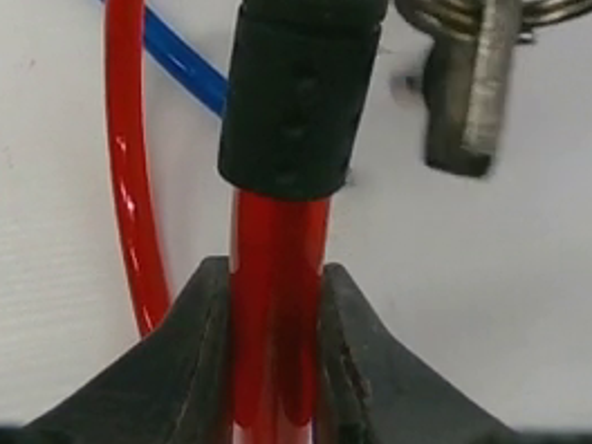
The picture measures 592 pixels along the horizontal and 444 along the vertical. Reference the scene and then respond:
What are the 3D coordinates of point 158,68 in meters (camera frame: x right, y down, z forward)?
(-0.052, -0.058, 0.326)

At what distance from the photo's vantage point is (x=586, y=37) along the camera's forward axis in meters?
0.365

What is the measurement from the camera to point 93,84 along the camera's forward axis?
0.320 m

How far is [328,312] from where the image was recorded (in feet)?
0.390

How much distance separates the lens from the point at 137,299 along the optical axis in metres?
0.283

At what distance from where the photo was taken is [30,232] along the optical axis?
11.55 inches

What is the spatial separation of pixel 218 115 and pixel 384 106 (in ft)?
0.210

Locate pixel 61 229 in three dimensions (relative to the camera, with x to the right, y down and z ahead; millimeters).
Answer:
(-79, 2, 296)

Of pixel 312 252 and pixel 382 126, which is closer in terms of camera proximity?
pixel 312 252

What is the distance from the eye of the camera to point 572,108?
1.146ft

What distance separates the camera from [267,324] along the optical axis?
4.85 inches

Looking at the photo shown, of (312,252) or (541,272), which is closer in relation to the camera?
(312,252)

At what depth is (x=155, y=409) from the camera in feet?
0.282

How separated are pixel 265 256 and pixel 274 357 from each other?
0.72 inches

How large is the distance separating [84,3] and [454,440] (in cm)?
29.2

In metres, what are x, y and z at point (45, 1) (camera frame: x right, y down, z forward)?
(-0.096, -0.085, 0.330)

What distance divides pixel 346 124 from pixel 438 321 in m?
0.207

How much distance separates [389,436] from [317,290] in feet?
0.167

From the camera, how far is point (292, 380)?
0.428 feet

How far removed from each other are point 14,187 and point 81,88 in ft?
0.149
